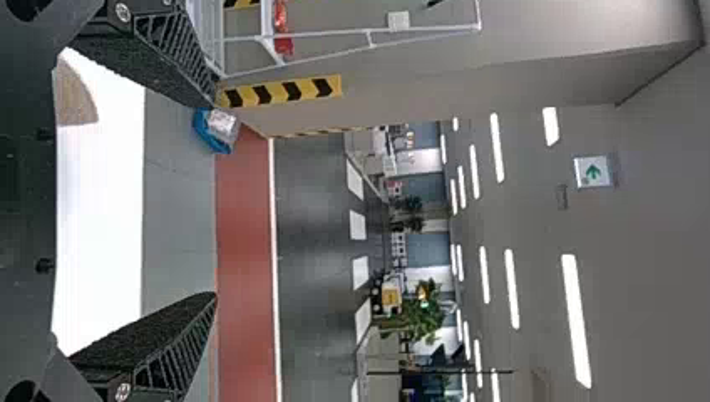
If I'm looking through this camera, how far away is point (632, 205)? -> 8.3 feet
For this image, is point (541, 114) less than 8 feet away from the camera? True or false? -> false
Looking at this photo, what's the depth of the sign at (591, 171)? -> 8.9 feet
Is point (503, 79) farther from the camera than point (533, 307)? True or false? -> false
